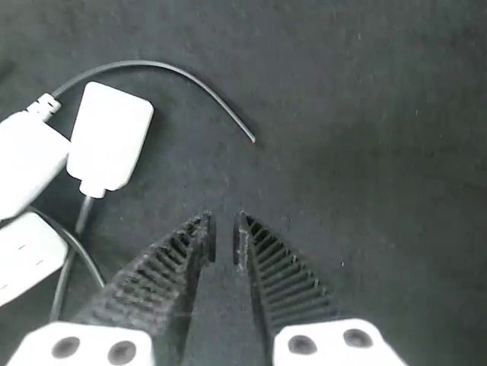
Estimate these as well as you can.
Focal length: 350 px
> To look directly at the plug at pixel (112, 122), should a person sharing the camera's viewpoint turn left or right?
Left.
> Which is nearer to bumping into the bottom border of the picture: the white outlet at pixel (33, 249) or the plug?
The white outlet.
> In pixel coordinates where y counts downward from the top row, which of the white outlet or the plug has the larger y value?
The white outlet.
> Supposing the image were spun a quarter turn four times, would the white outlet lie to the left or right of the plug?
Left.
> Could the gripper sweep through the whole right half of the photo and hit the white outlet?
No.
